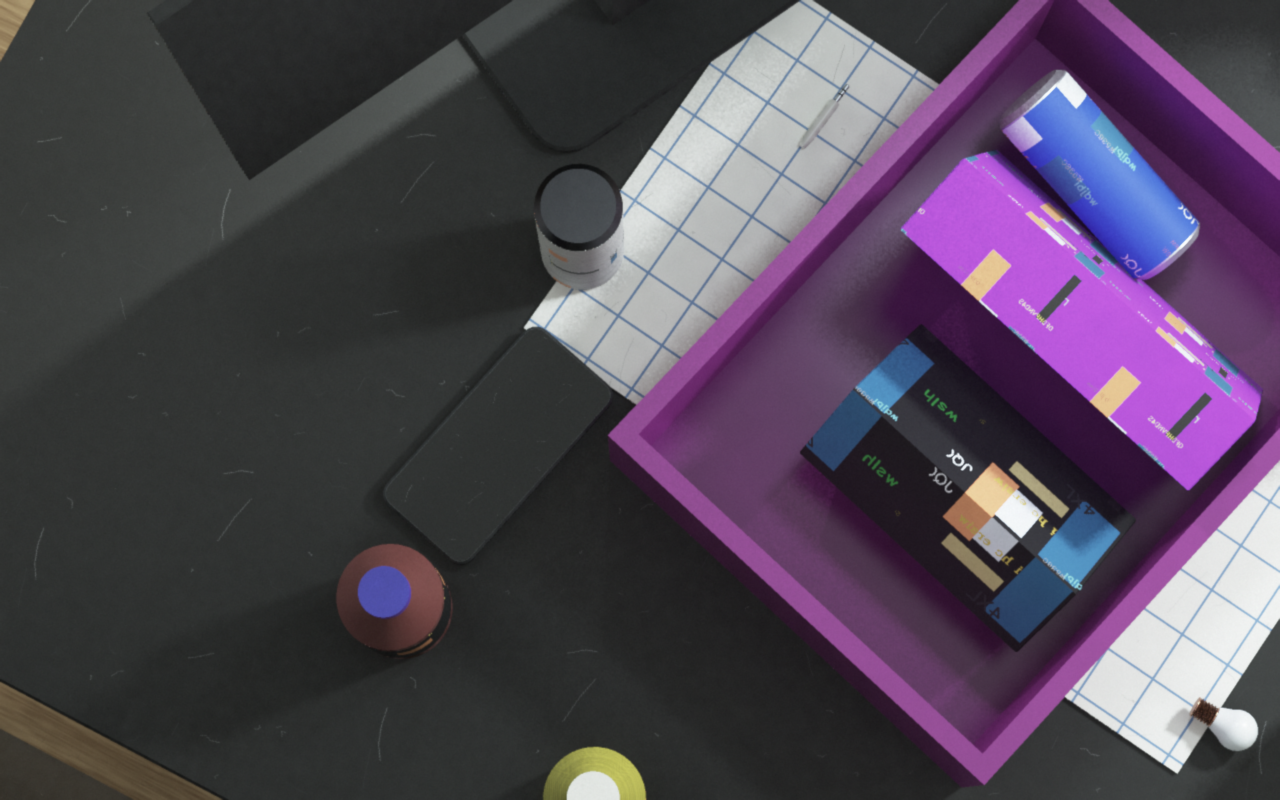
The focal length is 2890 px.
Input: What is the depth value of the plug seen at column 822, row 118?
a: 6.1 ft b: 10.1 ft
Output: a
Input: what is distance between the plug seen at column 822, row 118 and point column 583, row 86
Use feet.
Output: 0.5 ft
Input: Based on this photo, what's the distance between the can seen at column 1100, row 175 and the bulb seen at column 1227, row 724?
a: 0.7 ft b: 1.1 ft
Output: b
Input: Tell me how far into the scene the can seen at column 1100, row 175 sits, measured from the camera.
a: 3.9 ft b: 5.8 ft
Output: b
Input: What is the distance between the camera and point column 1119, row 569?
a: 3.2 ft b: 5.9 ft
Output: b
Input: Give me the depth of the bulb seen at column 1227, row 724.
a: 4.1 ft b: 5.8 ft
Output: b
Input: camera to point column 583, row 86 distance pls
a: 6.1 ft b: 9.8 ft c: 15.9 ft
Output: a
Input: Compute the depth of point column 190, row 421 in camera coordinates.
a: 6.0 ft b: 16.6 ft c: 10.0 ft
Output: a
